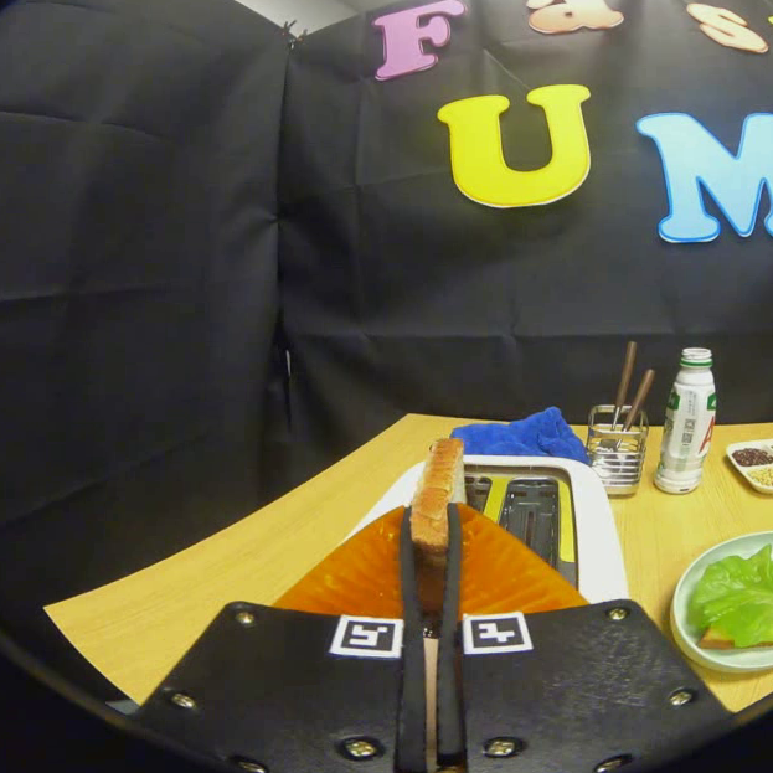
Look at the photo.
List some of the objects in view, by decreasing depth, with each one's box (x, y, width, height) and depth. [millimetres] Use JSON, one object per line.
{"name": "colorful foam letter", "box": [438, 84, 153, 124], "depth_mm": 701}
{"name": "blue towel", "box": [452, 407, 137, 58], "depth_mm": 500}
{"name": "metal wire basket", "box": [586, 404, 62, 92], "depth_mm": 432}
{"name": "white bottle", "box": [654, 347, 62, 147], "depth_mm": 381}
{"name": "white divided dish", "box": [347, 455, 283, 148], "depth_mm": 113}

